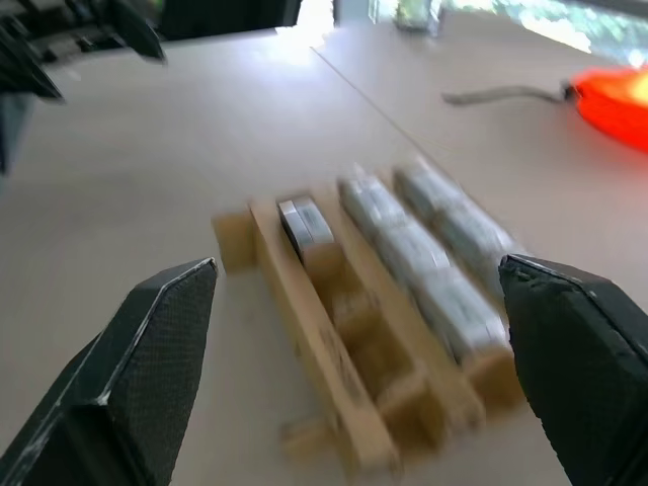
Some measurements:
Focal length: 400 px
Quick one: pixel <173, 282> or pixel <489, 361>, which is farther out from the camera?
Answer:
Pixel <489, 361>, I'd say.
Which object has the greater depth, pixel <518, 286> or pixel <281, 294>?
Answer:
The farther one is pixel <281, 294>.
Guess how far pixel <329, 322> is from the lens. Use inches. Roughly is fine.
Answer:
8 inches or so.
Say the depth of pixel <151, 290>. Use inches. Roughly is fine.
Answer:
3 inches from the camera.
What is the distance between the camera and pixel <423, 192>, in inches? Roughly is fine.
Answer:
It's about 11 inches away.
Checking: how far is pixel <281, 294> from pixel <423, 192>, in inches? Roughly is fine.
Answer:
I'd say 5 inches.
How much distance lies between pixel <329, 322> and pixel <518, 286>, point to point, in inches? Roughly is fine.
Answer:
Best guess: 5 inches.
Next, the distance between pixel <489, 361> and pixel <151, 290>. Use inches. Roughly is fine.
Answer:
Straight line: 6 inches.
